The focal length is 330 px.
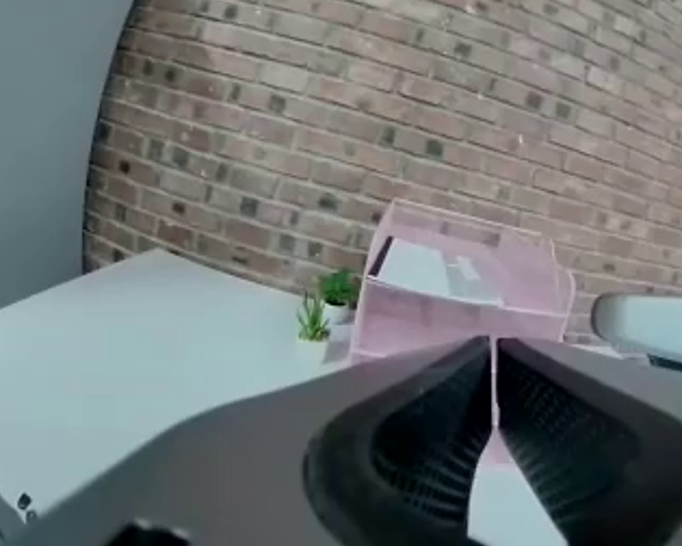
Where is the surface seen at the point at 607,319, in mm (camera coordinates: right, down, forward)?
(107, 27, 109)

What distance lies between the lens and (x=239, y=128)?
70.8 centimetres

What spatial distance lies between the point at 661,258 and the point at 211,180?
1168mm

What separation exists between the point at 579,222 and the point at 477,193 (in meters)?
0.272

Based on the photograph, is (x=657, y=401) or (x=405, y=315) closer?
(x=657, y=401)

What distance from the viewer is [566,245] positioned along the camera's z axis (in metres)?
0.652

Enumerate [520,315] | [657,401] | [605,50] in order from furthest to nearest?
[605,50]
[520,315]
[657,401]

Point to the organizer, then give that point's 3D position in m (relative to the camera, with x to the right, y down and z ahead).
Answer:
[451,300], at (0.107, 0.030, 0.322)

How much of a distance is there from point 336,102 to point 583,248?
676 millimetres

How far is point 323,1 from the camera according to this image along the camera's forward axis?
1.909 feet

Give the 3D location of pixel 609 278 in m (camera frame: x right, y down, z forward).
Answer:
(0.664, 0.053, 0.658)

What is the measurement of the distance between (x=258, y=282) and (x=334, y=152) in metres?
0.343

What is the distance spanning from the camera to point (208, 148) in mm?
736

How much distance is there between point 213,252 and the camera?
2.666 feet

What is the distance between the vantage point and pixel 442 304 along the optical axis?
32.8cm

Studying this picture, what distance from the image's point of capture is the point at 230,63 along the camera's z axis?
66.7 centimetres

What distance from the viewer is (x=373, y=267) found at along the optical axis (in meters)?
0.349

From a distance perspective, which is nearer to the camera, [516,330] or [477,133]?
[516,330]
